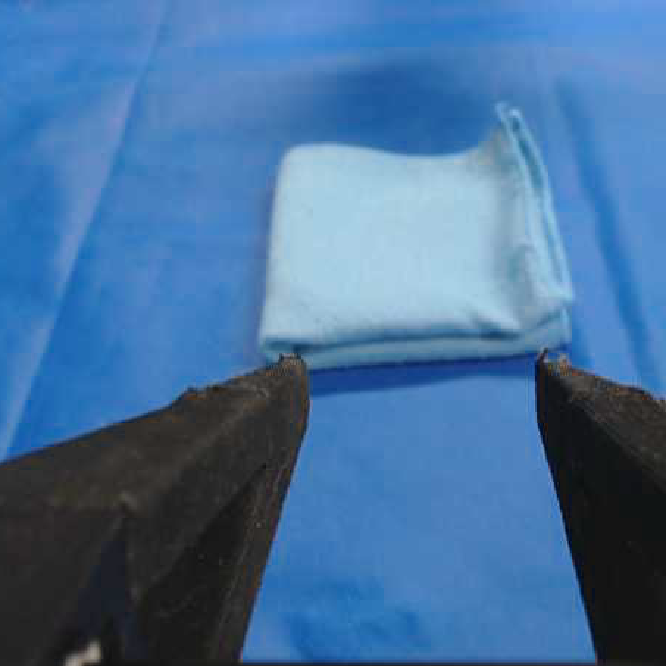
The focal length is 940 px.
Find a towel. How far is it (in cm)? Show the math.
Pixel: (406, 258)
Edge pixels: (268, 277), (555, 220)
Span in pixels = √((555 − 268)² + (277 − 220)²) = 293 px
Actual span ≈ 14.5 cm
Distance from the camera = focal length × actual span / span in pixels = 940 × 14.5 / 293 = 46.5 cm
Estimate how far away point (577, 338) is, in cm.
41.9
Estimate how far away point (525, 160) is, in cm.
50.0
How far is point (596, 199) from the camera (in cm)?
49.2
